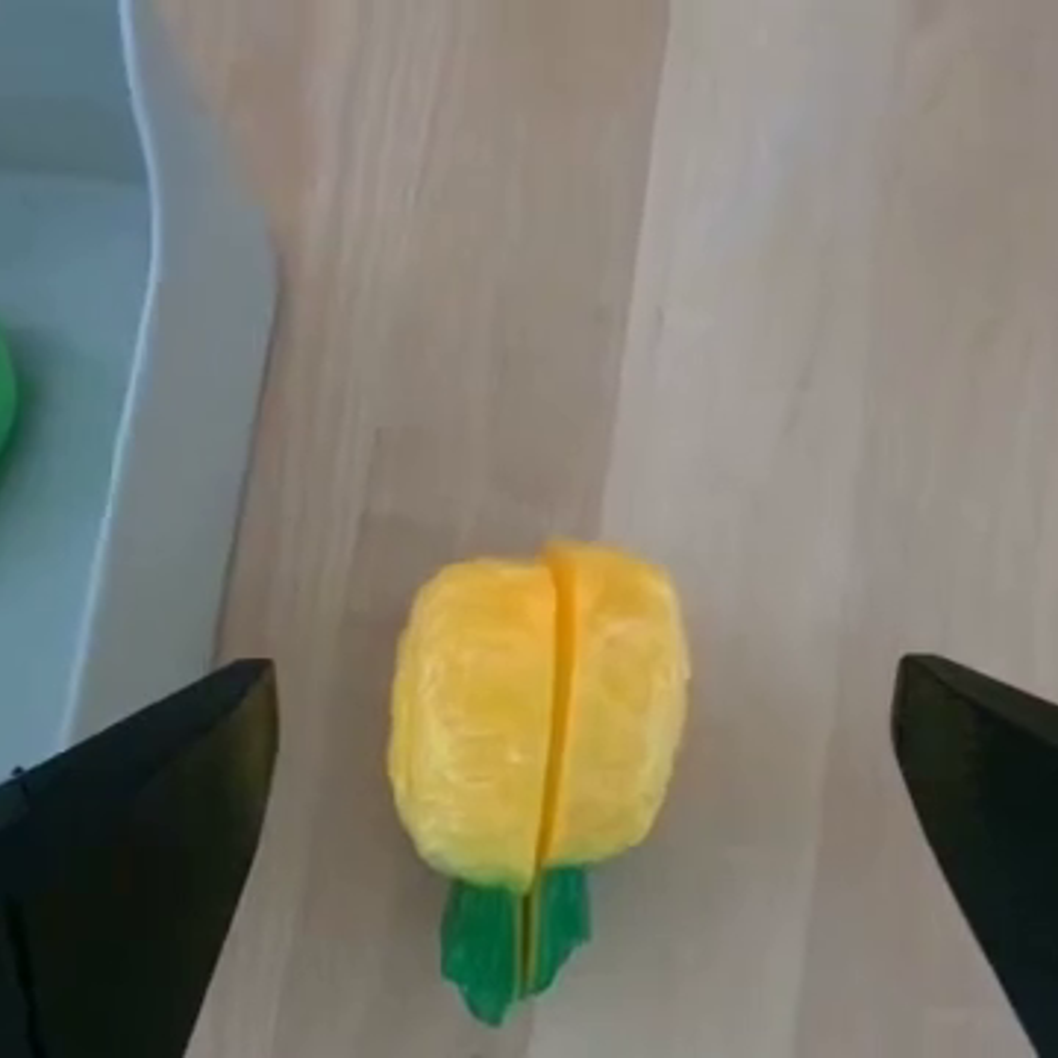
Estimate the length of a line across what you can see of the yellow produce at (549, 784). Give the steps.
Physical size ≈ 4.3 cm
Edge pixels: (387, 770), (666, 794)
Apparent size = sqrt((666 - 387)^2 + (794 - 770)^2) = 280 px
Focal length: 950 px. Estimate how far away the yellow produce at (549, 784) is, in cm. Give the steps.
Depth = focal length * physical size / apparent size = 950 * 4.3 / 280 = 14.6 cm
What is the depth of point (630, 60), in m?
0.20
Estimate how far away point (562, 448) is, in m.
0.19
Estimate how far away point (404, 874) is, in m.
0.18
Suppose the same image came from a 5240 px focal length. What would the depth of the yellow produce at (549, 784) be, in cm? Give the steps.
Depth = focal length * physical size / apparent size = 5240 * 4.3 / 280 = 80.5 cm
